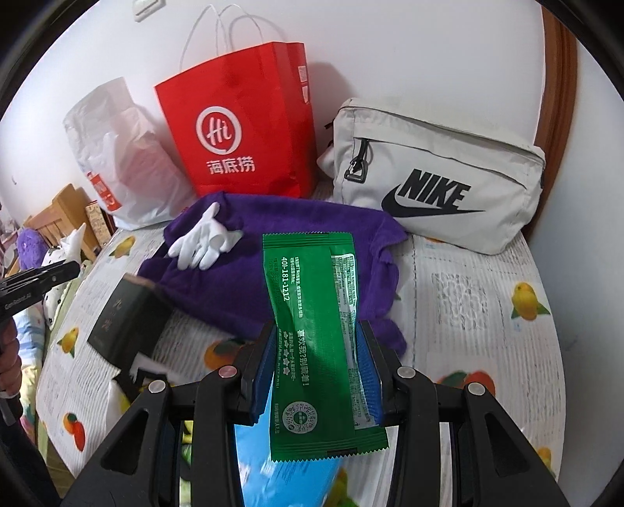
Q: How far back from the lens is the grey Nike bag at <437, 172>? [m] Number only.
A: 0.264
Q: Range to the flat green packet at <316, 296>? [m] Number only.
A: 0.125
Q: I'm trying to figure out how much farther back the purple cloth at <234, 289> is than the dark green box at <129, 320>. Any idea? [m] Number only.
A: 0.084
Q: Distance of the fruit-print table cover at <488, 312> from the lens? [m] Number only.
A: 0.242
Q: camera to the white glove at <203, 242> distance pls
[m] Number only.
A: 0.310
